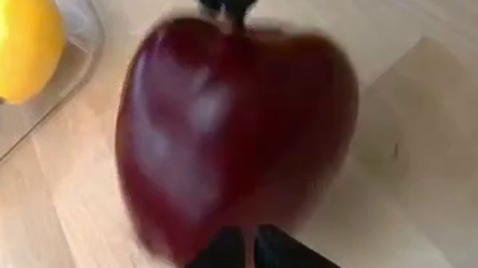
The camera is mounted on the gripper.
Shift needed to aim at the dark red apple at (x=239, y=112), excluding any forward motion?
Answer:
0.3 centimeters left, then 2.8 centimeters up
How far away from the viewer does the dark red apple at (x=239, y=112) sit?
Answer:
11.7 centimeters
